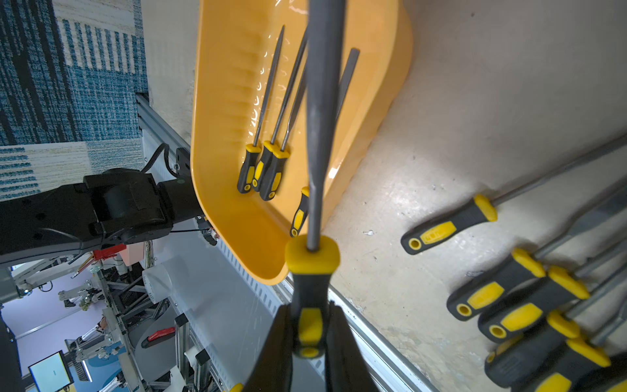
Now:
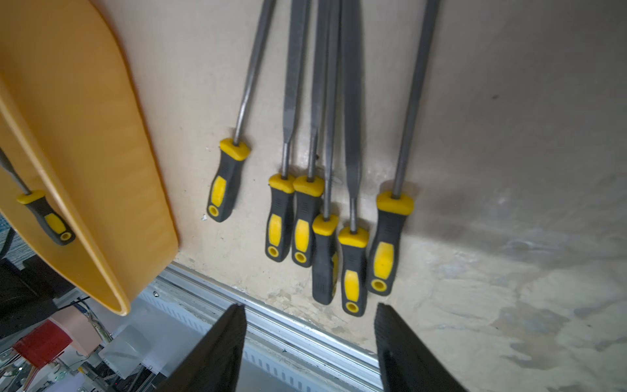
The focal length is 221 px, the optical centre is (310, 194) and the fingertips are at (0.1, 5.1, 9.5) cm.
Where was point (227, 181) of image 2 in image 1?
[457, 229]
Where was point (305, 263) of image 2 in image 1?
[499, 339]
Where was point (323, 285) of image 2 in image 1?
[518, 372]
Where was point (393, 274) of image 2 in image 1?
out of view
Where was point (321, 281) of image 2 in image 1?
[519, 369]
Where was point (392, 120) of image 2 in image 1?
out of view
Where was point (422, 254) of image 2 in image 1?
out of view
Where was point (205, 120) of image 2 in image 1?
[454, 165]
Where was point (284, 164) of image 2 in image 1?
[548, 248]
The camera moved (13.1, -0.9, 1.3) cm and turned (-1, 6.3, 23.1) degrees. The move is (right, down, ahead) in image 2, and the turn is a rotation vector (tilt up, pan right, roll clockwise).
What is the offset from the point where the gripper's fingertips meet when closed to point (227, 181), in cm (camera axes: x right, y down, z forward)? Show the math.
Same point in image 1: (457, 229)
Lens distortion: small
With the camera's turn undone = (457, 229) rotated by (1, -6.3, -23.1) degrees = (426, 171)
Parallax in x = 426 - 227 = 199 px
Pixels from centre = 426 - 310 = 116 px
Depth = (focal length * move right - pixels from centre * move ahead) / parallax = (221 * 13.1 - 116 * 1.3) / 199 = (2895.1 - 150.8) / 199 = 2744.3 / 199 = 13.8 cm
Right of the camera = (x - centre x) * depth / focal length = (227 - 310) * 13.8 / 221 = -5.2 cm
Down from the camera = (y - centre y) * depth / focal length = (181 - 194) * 13.8 / 221 = -0.8 cm
From the fingertips = (right, down, depth) - fingertips = (-5.2, -0.8, 13.8) - (0.1, 5.1, 9.5) = (-5.3, -5.9, 4.3) cm
Would the fingertips close on that exact spot? no
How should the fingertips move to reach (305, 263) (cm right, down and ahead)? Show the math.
Same point in image 1: (499, 339)
Lens distortion: small
With the camera's turn undone = (499, 339) rotated by (1, -6.3, -23.1) degrees = (495, 248)
Parallax in x = 495 - 305 = 190 px
Pixels from centre = 495 - 310 = 185 px
Depth = (focal length * move right - pixels from centre * move ahead) / parallax = (221 * 13.1 - 185 * 1.3) / 190 = (2895.1 - 240.5) / 190 = 2654.6 / 190 = 14.0 cm
Right of the camera: about -0.3 cm
Down from the camera: about 4.1 cm
From the fingertips = (right, down, depth) - fingertips = (-0.3, 4.1, 14.0) - (0.1, 5.1, 9.5) = (-0.4, -1.0, 4.5) cm
Would the fingertips close on that exact spot? no
